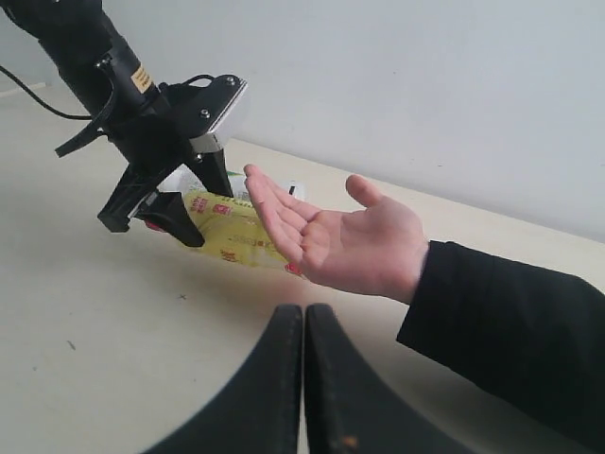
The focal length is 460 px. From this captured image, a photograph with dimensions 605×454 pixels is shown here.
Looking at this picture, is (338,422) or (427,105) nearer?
(338,422)

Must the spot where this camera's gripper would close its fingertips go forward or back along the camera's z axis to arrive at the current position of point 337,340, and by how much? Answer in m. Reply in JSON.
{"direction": "back", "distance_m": 0.024}

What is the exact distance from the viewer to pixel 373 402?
0.074 m

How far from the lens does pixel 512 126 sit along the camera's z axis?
2.064 ft

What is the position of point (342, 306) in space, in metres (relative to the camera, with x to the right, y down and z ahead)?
(0.043, 0.101, 0.477)

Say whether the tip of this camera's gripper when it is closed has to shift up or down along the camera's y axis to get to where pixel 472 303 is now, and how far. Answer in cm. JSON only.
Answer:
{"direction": "down", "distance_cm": 2.7}

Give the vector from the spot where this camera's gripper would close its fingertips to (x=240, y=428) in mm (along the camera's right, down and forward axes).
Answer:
(-10, -3, -54)

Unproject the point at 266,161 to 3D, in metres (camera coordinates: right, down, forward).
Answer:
(-0.058, -0.078, 0.768)

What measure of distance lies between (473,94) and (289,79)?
27.9 centimetres

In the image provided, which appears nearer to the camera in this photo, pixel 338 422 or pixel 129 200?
pixel 338 422

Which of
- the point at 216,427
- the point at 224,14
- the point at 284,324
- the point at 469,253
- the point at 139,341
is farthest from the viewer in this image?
the point at 224,14

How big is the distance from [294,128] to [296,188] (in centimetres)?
24.7

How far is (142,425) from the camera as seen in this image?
347 millimetres

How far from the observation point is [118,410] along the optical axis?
0.356m

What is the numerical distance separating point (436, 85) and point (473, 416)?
435 mm

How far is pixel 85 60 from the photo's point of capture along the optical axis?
1.049 feet

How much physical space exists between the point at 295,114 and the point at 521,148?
34.4 cm

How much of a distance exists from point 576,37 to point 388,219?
39.1 cm

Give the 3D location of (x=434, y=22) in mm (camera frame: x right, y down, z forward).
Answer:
(174, -243, 613)

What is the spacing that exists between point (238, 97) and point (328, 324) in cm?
29.0

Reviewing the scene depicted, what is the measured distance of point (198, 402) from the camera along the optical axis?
14.47 inches

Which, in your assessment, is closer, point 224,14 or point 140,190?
point 140,190

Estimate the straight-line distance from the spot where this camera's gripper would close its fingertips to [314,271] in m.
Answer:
0.228

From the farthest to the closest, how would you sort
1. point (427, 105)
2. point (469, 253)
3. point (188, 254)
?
point (427, 105) → point (188, 254) → point (469, 253)

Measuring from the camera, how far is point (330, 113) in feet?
2.428

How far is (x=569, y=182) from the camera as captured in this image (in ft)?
2.070

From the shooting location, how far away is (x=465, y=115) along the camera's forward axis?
0.651m
